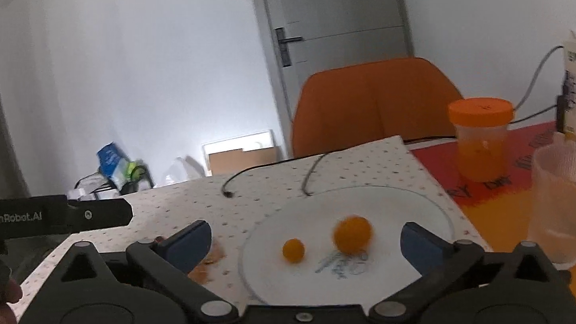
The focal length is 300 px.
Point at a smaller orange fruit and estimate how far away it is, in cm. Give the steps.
Pixel: (293, 250)
Edges: (293, 238), (293, 264)
Size in the image = 264 - 238 = 26 px
True size ≈ 2.7 cm
Distance from the camera = focal length * true size / size in the image = 300 * 2.7 / 26 = 31.2 cm
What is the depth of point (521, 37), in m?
0.68
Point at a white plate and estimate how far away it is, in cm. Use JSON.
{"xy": [395, 208], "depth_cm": 32.4}
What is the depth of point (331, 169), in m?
0.52
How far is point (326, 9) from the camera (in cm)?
158.7
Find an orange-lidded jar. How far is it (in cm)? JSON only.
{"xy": [481, 136], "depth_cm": 35.1}
